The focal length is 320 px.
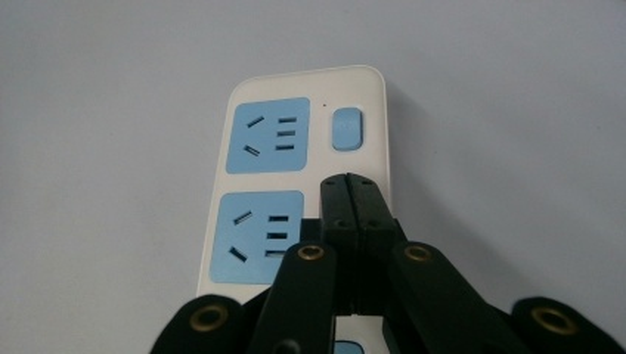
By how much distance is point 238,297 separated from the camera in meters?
0.111

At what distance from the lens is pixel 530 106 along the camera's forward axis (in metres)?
0.141

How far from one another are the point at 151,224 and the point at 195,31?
132 mm

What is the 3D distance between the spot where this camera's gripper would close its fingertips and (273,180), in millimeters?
27

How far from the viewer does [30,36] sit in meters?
0.266

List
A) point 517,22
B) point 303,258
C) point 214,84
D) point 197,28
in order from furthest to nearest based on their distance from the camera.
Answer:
point 197,28 > point 214,84 > point 517,22 > point 303,258

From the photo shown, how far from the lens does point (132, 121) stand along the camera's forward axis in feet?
0.650

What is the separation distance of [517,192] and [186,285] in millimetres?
149

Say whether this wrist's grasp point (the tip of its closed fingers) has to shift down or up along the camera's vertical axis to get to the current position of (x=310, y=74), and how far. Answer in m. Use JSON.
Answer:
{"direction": "up", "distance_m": 0.051}

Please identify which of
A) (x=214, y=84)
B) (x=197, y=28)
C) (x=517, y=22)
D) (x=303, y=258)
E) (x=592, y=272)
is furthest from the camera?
(x=197, y=28)

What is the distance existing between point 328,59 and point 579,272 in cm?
14.6

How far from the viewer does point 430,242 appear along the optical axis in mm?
131

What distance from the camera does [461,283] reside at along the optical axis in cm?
6.1

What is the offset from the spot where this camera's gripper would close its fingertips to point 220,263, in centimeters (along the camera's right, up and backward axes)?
(-4.2, -2.5, -0.5)

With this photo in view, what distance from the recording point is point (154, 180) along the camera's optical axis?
17.6cm

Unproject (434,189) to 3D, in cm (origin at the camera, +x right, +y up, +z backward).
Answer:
(5.3, -0.6, -13.8)

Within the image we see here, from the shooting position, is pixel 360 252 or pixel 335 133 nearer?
pixel 360 252

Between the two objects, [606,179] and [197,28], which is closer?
[606,179]

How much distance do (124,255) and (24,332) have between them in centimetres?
6.3

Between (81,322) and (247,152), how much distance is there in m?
0.120

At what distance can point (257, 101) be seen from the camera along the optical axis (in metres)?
0.141

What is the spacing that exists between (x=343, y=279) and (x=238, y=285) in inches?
2.00

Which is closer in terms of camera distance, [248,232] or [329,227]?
[329,227]

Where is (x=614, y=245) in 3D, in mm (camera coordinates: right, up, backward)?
(109, -25, -115)

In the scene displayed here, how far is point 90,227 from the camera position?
0.576 ft

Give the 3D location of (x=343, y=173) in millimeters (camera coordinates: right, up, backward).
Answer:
(11, 1, -119)

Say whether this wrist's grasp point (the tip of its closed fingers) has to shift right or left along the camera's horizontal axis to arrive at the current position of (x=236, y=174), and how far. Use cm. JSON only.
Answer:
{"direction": "left", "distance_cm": 3.9}
